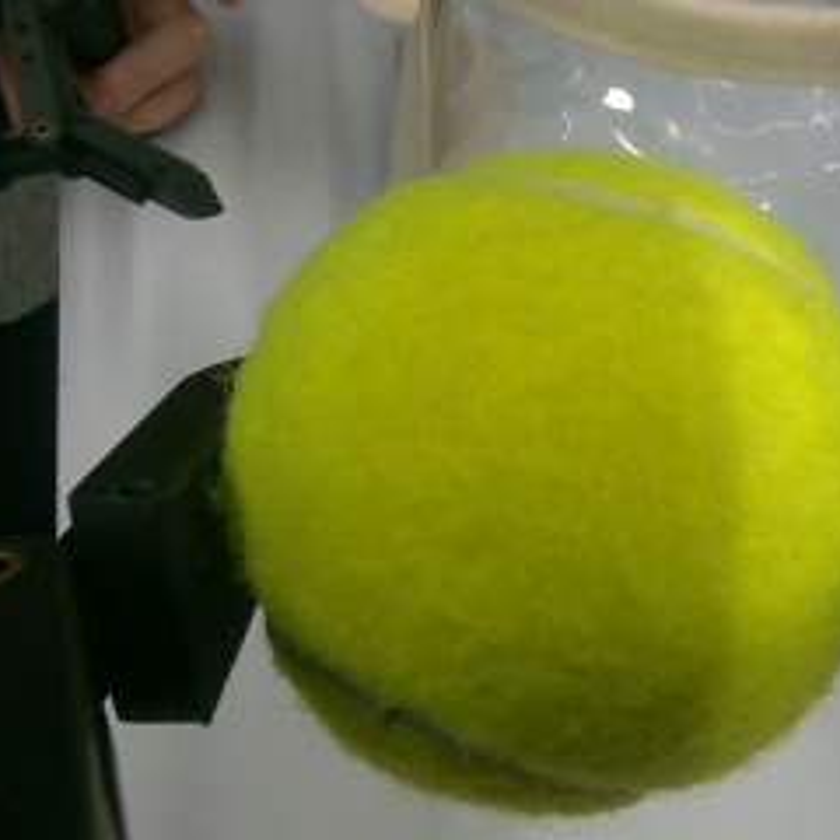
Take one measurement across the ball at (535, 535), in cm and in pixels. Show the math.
Actual size ~ 5.8 cm
Opposite edges: (444, 733), (701, 177)
Size in pixels = sqrt((701 - 444)**2 + (733 - 177)**2) = 613 px
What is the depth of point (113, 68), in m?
0.278
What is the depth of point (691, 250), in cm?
6.8
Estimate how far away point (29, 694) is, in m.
0.056
